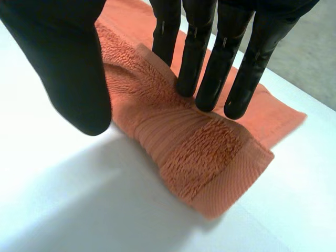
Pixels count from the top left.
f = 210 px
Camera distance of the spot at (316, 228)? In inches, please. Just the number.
7
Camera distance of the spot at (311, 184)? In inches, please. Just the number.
9
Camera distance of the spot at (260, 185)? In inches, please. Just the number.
7
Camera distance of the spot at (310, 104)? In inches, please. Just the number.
19
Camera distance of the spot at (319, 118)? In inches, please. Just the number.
16
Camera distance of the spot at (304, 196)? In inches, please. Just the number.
8
